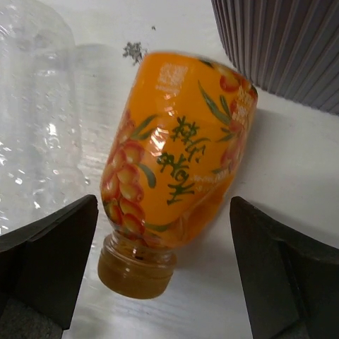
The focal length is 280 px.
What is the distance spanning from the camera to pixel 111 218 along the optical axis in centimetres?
13.3

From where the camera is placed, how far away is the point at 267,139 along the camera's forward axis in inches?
6.49

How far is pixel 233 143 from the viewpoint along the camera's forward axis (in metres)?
0.128

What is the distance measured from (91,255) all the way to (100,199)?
0.037 meters

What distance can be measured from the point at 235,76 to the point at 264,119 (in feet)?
0.186

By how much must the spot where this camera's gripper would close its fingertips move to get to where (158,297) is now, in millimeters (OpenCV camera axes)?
(-3, 61, 21)

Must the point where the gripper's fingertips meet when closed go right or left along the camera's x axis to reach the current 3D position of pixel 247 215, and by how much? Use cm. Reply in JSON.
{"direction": "right", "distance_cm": 3.6}

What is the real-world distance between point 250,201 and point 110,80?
0.124 m

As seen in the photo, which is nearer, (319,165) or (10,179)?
(319,165)

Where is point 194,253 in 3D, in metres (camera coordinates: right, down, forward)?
(0.015, 0.051, 0.169)

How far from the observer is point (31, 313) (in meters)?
0.084

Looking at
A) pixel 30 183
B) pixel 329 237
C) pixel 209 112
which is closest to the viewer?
pixel 209 112

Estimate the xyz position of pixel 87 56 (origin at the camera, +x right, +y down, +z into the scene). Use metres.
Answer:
(-0.059, -0.081, 0.198)

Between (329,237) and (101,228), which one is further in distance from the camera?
(101,228)

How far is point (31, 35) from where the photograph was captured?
0.211 metres

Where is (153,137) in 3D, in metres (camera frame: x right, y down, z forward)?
(-0.007, -0.014, 0.118)

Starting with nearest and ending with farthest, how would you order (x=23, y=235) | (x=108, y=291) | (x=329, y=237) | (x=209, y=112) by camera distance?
(x=23, y=235)
(x=209, y=112)
(x=329, y=237)
(x=108, y=291)

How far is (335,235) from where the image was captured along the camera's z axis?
0.151m

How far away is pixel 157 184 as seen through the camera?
0.117 metres

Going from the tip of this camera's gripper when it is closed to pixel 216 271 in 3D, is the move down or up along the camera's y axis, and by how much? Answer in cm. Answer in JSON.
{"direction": "down", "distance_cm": 4.2}

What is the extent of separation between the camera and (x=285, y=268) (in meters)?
0.076

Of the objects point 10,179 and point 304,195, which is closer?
point 304,195

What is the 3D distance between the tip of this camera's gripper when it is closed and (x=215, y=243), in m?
0.044

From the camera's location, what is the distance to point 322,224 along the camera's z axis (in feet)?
0.503

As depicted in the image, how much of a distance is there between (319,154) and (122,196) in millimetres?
114

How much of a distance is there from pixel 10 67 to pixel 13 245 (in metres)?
0.182

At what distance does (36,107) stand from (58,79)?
27 mm
